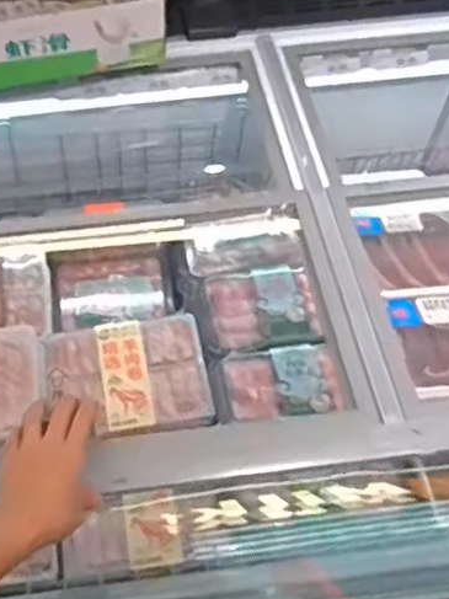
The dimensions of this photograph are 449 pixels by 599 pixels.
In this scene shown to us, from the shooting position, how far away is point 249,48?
114.2cm

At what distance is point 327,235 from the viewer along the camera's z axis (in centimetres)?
97.1

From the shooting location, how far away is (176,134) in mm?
1241

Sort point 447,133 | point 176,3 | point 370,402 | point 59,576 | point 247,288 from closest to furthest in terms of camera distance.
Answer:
point 370,402 → point 59,576 → point 176,3 → point 247,288 → point 447,133

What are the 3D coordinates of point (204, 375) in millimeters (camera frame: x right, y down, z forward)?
(-33, 112, 1160)

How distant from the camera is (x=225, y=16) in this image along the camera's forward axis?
1163 millimetres

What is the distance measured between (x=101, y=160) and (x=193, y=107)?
0.186 metres

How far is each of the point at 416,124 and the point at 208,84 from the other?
415mm

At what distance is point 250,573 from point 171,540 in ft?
0.350

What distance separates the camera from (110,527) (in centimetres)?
102.2

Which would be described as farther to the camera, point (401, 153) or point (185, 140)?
point (401, 153)

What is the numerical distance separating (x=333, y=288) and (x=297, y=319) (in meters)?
0.273

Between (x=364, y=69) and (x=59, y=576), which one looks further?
(x=364, y=69)

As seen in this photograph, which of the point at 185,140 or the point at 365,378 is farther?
the point at 185,140

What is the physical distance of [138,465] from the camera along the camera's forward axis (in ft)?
2.598

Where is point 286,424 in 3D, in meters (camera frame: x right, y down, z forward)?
(0.064, 0.131, 0.843)

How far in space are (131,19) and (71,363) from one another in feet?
1.706

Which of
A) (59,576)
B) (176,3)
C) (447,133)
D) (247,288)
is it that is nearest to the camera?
(59,576)

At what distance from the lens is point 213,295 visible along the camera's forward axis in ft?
4.041

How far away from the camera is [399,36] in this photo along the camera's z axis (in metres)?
1.202

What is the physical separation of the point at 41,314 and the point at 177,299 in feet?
0.992

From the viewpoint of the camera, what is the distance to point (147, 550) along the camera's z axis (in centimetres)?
101.1

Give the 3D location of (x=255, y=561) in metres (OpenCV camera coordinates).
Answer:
(0.035, 0.328, 1.014)
